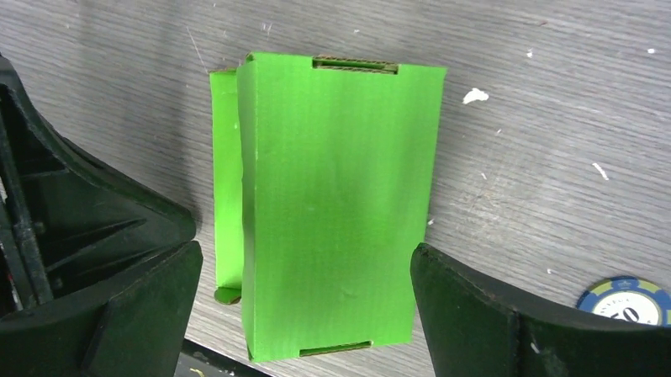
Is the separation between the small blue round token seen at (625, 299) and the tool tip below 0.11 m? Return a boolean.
false
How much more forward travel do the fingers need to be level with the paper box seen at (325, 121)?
Looks like 0.033 m.
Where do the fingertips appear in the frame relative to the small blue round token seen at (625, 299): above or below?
The fingertips appear above the small blue round token seen at (625, 299) in the frame.
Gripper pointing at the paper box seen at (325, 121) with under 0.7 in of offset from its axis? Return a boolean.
false
